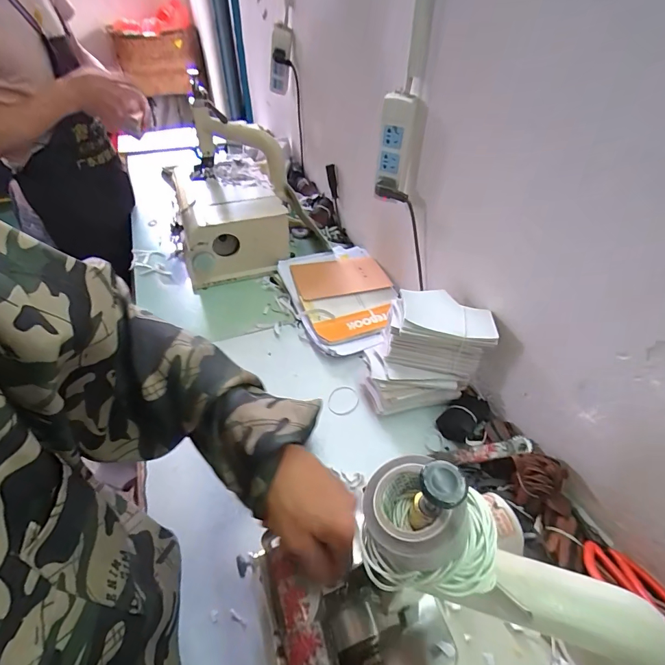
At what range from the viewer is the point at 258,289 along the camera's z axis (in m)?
0.884

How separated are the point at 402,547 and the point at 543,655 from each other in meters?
0.246

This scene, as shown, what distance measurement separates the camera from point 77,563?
0.289 meters

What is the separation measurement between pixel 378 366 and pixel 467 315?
0.524 ft

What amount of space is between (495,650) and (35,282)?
46.0 centimetres

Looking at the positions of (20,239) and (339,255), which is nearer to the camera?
(20,239)

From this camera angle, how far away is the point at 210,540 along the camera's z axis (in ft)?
1.633

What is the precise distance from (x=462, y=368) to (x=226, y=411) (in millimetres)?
388

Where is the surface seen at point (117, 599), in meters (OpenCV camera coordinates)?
(-0.172, 0.213, 0.307)

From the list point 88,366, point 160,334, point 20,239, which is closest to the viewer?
point 20,239

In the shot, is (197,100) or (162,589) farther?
(197,100)

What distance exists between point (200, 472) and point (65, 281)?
1.173 feet

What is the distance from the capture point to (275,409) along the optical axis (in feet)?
1.080

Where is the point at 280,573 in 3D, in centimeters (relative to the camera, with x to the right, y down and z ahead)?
(-4.8, 22.5, 35.8)

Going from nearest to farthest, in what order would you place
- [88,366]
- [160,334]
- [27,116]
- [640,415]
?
[88,366]
[160,334]
[640,415]
[27,116]

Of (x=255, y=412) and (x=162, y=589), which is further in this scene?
(x=162, y=589)

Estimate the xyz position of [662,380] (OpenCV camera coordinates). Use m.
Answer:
(0.322, 0.047, 0.374)

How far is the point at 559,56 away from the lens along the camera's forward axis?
0.329 metres

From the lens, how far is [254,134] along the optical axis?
2.920ft

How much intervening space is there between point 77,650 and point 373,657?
0.758 ft

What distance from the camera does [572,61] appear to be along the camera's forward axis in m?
0.338

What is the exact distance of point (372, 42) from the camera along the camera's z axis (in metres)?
0.676

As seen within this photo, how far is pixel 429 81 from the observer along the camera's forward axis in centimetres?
56.8
